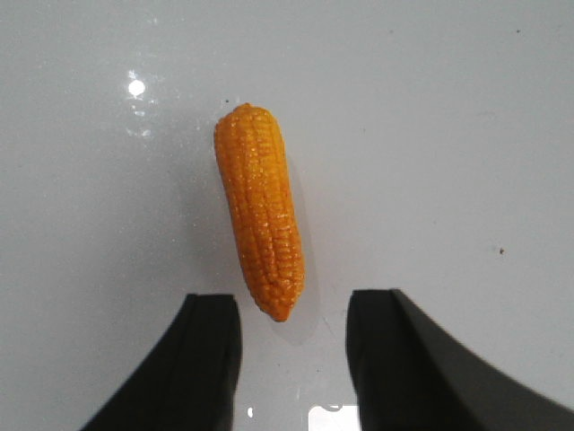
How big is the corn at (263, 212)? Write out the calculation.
Physical span ≈ 13.3 cm
Edge pixels: (240, 106), (287, 316)
Span in pixels = √((287 − 240)² + (316 − 106)²) = 215 px
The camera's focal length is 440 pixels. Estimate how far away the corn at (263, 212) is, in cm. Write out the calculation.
Distance from the camera = focal length × physical span / span in pixels = 440 × 13.3 / 215 = 27.2 cm
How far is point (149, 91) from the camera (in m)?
0.320
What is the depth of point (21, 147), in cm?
30.7
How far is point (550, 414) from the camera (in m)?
0.065
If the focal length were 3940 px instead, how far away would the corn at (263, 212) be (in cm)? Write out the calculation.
Distance from the camera = focal length × physical span / span in pixels = 3940 × 13.3 / 215 = 243.7 cm
